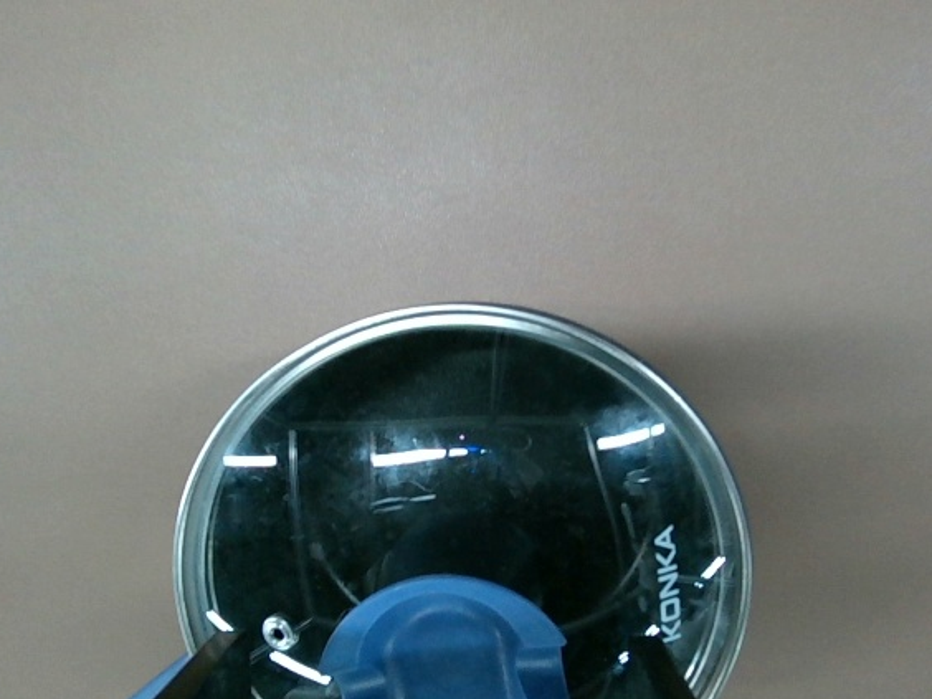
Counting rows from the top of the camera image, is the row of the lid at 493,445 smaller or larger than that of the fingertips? Smaller.
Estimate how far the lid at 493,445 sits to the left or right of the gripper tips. Right 1.4 cm.
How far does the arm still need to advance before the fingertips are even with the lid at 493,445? About 2.6 cm.
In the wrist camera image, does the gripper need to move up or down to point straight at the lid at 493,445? Up.
